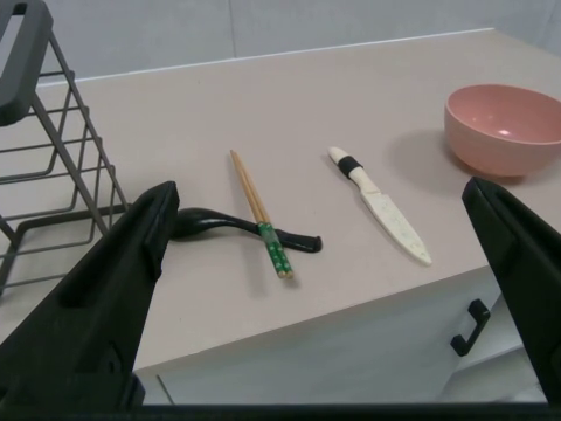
> How far do you reckon the spot at pixel [434, 139] is from the spot at pixel [385, 87]? Measure in metres. Round it. Just the number.
0.18
> Please identify which of the spot at pixel [434, 139] and the spot at pixel [145, 358] is nearest the camera.
spot at pixel [145, 358]
> Compute the depth of the spot at pixel [436, 34] in camera coordinates. Measure in metres. Round it. Just the number.
0.87
> need distance the spot at pixel [503, 250] to the spot at pixel [414, 366]
Measure in metres. Round it. Just the number.
0.47
> How much distance lies between the spot at pixel [436, 34] and the spot at pixel [29, 368], point to point? Measure in metres. Round it. Just the number.
1.00
> Determine whether the spot at pixel [414, 366] or the spot at pixel [385, 87] is closer to the camera.
spot at pixel [414, 366]
> Tell me if the spot at pixel [503, 250] is nearer to the camera than 0.2 m. (Y/N)
Y
